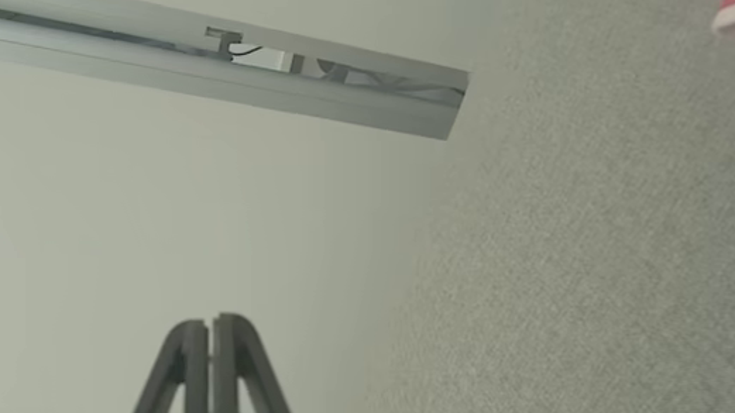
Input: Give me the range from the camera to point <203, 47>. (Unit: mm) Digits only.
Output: 670
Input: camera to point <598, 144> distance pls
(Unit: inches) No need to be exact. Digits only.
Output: 11
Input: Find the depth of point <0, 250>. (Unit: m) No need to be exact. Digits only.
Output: 0.69
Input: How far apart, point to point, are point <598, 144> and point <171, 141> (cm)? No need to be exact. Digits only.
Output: 50
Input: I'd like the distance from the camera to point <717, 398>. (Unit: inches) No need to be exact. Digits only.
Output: 8
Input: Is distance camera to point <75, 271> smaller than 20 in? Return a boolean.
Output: False
